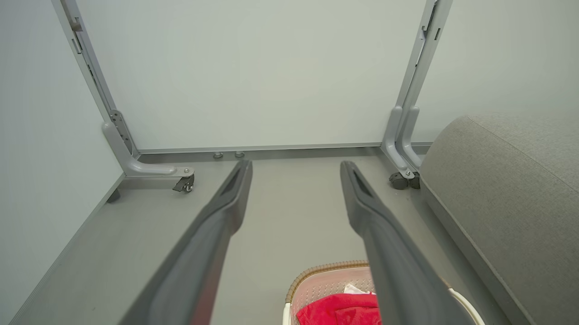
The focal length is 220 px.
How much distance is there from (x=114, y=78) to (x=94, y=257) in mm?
513

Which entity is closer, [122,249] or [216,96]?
[122,249]

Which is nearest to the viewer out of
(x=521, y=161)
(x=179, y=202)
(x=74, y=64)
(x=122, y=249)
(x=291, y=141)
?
(x=521, y=161)

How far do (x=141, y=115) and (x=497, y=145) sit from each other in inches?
38.92

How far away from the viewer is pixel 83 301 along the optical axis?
47.2 centimetres

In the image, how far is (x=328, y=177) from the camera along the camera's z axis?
2.724 ft

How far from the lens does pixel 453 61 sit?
72.8 centimetres

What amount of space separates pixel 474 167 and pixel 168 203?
85.4 centimetres

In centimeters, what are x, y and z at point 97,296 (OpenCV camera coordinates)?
(-44.5, 32.9, 48.2)

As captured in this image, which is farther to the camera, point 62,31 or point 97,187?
point 97,187

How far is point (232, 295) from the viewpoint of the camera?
502mm

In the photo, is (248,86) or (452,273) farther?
(248,86)

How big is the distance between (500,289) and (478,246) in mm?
89

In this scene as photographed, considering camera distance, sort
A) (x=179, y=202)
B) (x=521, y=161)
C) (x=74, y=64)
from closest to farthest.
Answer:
(x=521, y=161)
(x=74, y=64)
(x=179, y=202)

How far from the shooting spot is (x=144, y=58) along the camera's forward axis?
625 millimetres

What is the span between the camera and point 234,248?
0.59 m

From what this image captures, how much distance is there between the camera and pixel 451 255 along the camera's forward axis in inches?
23.03

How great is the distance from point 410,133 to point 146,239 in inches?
38.27

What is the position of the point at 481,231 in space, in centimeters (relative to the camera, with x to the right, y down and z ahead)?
(42.1, 16.8, 46.7)

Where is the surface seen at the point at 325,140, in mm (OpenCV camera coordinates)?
(142, -59, 864)

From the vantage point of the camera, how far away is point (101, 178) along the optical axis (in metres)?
0.59

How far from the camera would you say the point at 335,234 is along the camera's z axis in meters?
0.64

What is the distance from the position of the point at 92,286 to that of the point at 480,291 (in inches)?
36.96
